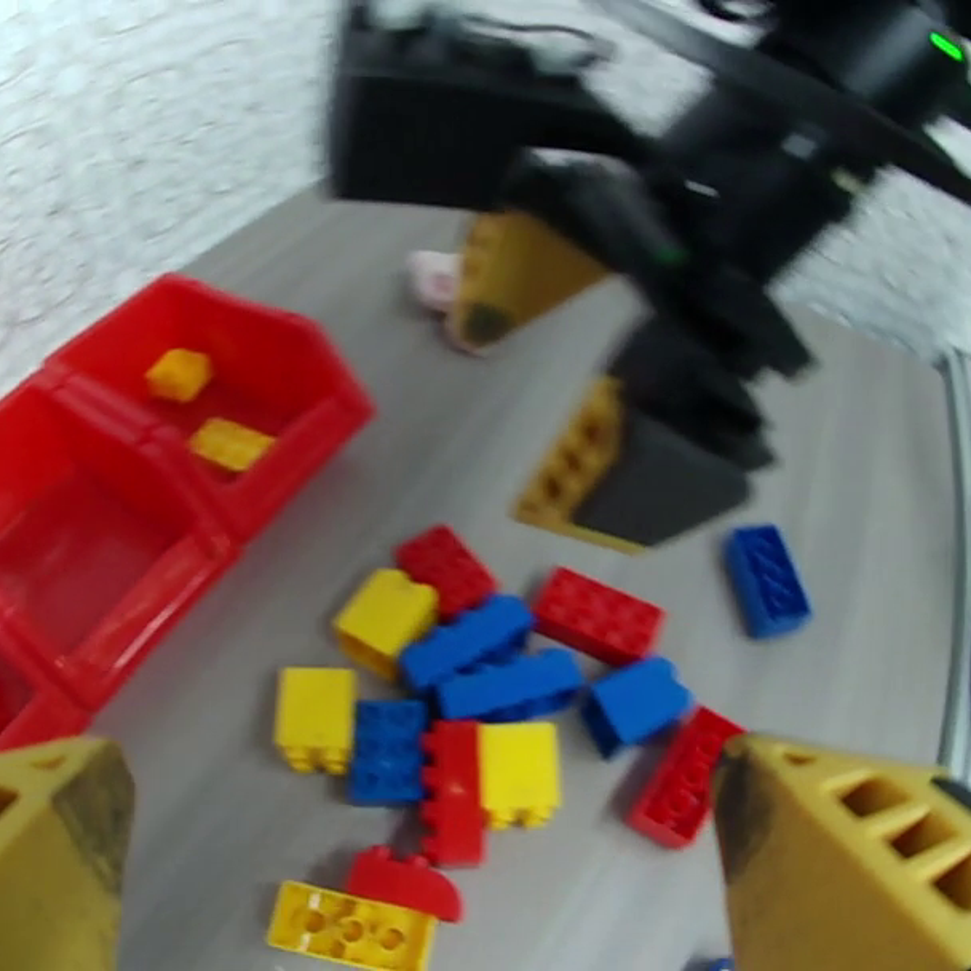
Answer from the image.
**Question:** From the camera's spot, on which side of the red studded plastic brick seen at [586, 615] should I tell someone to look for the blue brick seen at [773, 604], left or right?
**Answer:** Right.

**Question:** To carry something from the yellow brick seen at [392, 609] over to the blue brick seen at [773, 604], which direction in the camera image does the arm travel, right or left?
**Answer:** Right.

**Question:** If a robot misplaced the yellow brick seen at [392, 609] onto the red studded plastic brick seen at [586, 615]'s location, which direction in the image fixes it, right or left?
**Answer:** Left.

